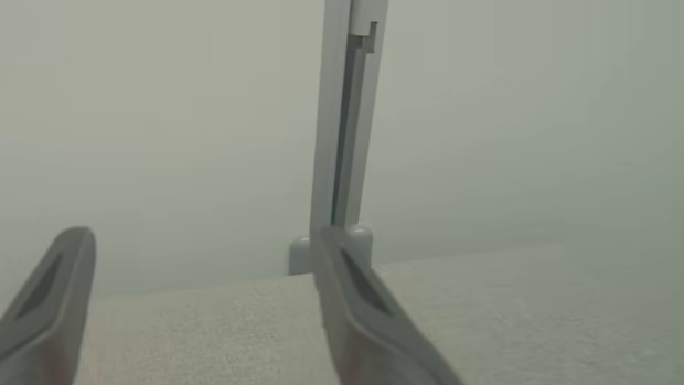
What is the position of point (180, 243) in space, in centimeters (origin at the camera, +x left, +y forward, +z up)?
(19.3, 63.4, -6.3)

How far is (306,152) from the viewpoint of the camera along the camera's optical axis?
0.65 m

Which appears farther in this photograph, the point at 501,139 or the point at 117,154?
the point at 501,139

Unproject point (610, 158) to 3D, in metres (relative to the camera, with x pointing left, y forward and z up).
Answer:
(-0.351, 0.818, 0.044)

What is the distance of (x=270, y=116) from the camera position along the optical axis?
0.61 metres

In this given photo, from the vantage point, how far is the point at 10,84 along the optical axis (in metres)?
0.48

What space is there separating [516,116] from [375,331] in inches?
27.34

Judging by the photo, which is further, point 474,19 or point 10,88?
point 474,19

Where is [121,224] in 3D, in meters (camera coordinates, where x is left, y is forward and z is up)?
(0.253, 0.594, -0.038)

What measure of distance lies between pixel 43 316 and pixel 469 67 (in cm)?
65.9

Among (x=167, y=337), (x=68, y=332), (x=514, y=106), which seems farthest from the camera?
(x=514, y=106)

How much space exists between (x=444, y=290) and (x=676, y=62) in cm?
56.7

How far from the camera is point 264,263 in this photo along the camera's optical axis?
692mm

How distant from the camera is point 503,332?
0.35m

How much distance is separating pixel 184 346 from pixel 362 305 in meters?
0.25

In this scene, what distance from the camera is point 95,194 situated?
1.858 feet

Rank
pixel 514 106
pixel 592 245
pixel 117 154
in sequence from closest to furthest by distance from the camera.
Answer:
pixel 592 245, pixel 117 154, pixel 514 106

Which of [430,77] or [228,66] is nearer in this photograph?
[228,66]

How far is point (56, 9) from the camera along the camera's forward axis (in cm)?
47.6

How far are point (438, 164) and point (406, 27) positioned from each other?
0.18m

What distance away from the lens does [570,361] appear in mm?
332

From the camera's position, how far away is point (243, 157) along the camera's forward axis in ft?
2.03

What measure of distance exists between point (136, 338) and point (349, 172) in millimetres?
418
